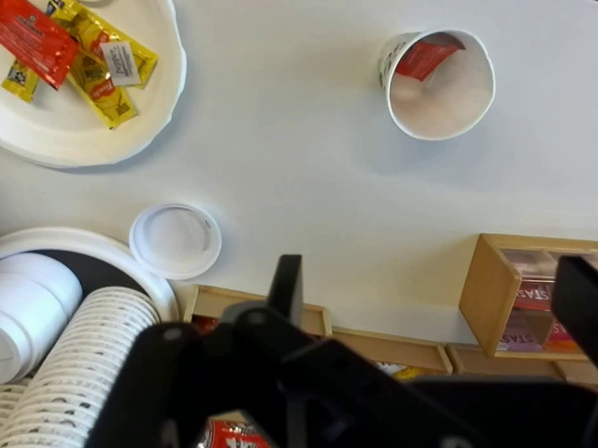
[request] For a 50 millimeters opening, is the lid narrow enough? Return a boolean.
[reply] false
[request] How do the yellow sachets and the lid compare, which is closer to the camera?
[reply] yellow sachets
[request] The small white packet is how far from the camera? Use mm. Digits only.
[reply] 425
